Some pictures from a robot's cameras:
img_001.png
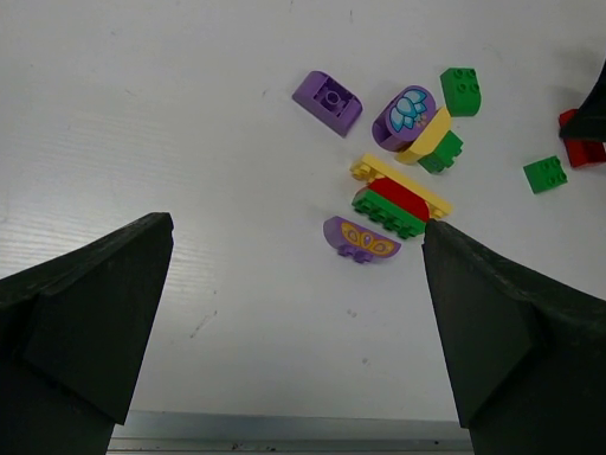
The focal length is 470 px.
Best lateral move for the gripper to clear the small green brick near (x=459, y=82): left.
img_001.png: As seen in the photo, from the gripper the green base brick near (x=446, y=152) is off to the right.
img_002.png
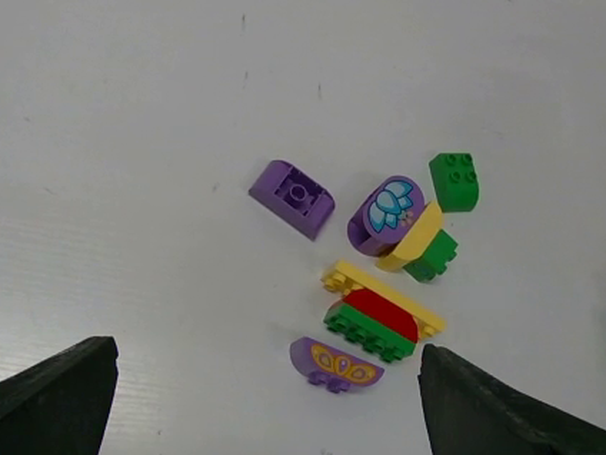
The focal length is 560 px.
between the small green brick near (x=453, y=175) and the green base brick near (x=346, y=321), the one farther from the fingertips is the small green brick.
